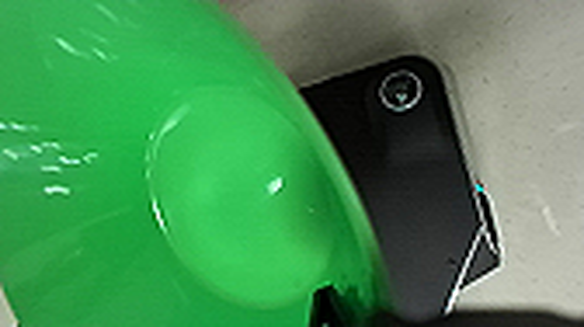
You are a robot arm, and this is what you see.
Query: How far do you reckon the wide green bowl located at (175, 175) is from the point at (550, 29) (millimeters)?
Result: 744mm
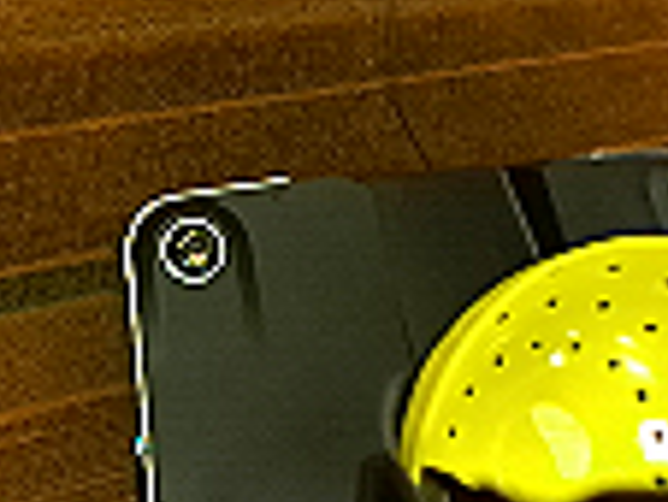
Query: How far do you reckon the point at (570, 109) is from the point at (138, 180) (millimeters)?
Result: 737mm
